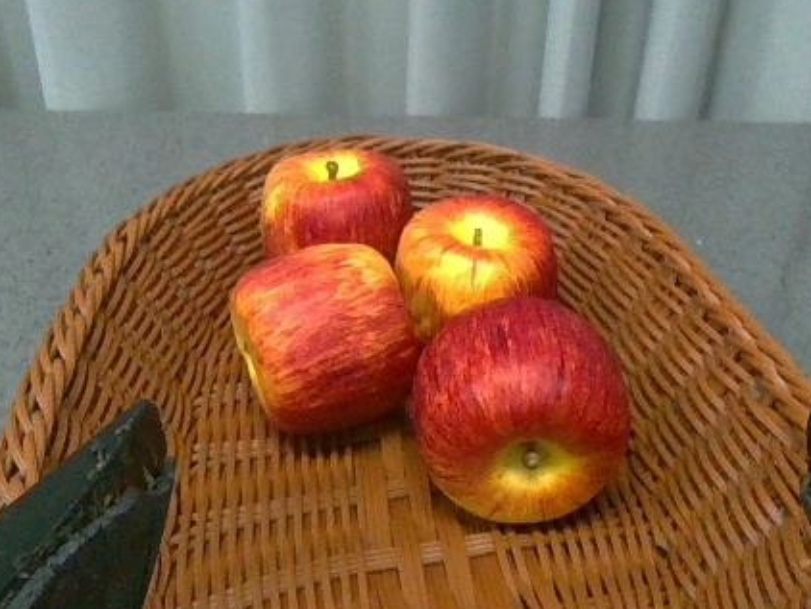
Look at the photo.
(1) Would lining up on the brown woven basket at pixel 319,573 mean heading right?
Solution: no
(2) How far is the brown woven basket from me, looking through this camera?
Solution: about 24.1 centimeters
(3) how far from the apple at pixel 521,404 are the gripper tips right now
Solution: about 12.5 centimeters
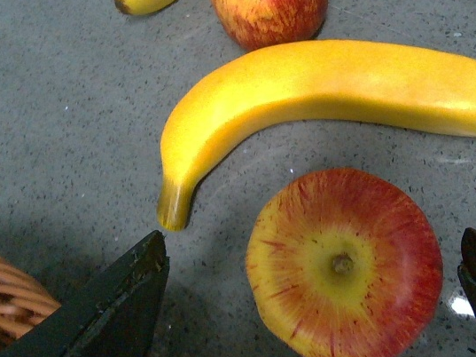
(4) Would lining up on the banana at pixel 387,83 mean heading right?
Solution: yes
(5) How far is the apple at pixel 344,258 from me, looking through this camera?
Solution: about 11.4 centimeters
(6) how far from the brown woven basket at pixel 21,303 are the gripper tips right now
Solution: about 11.2 centimeters
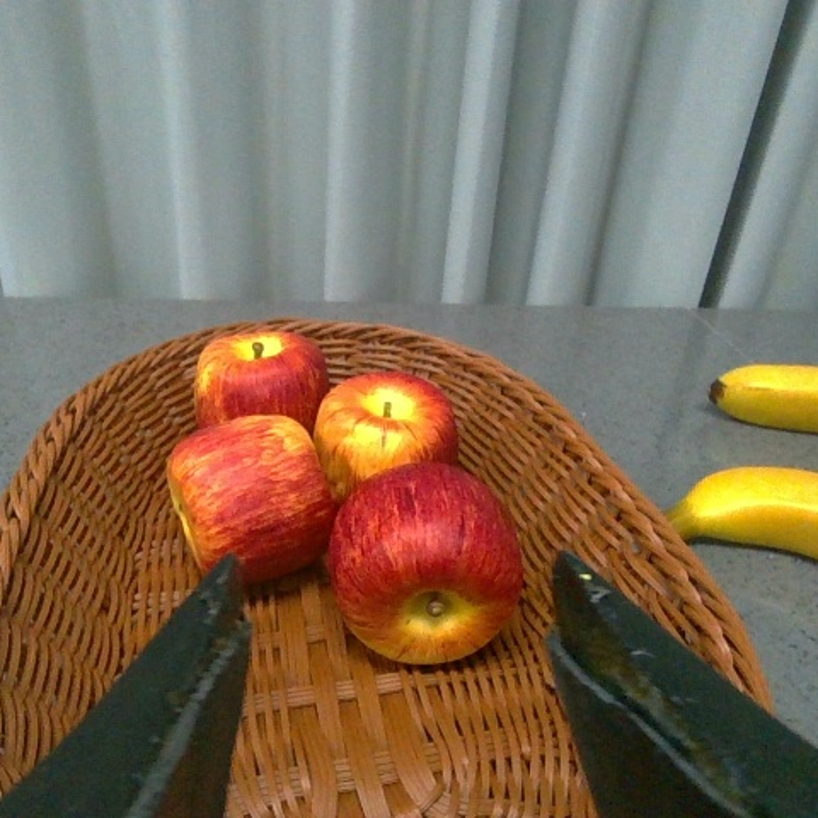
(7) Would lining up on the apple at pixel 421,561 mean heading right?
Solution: yes
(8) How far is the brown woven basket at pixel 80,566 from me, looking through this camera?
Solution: about 26.8 centimeters
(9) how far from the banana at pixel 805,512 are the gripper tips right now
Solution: about 30.3 centimeters
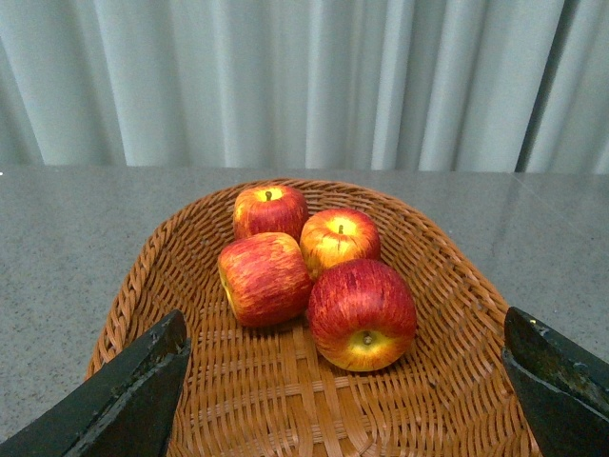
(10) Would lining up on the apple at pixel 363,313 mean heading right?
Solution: yes
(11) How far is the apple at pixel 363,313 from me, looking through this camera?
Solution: about 22.0 centimeters
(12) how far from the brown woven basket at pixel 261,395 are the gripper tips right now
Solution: about 16.4 centimeters
